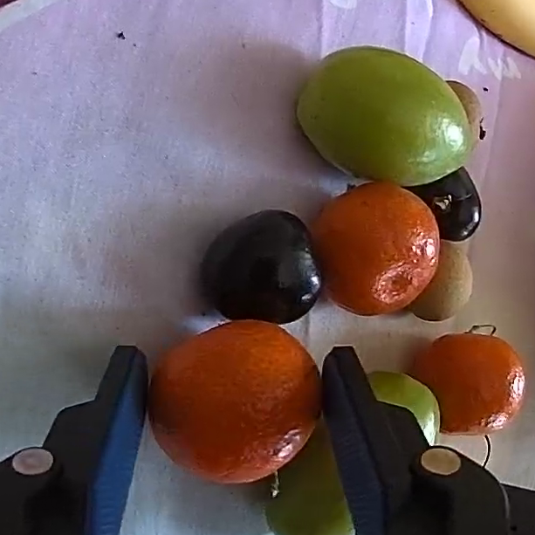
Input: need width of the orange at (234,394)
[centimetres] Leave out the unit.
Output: 3.9
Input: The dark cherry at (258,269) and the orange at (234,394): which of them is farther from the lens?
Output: dark cherry
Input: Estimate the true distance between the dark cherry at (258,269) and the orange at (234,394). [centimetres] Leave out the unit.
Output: 3.3
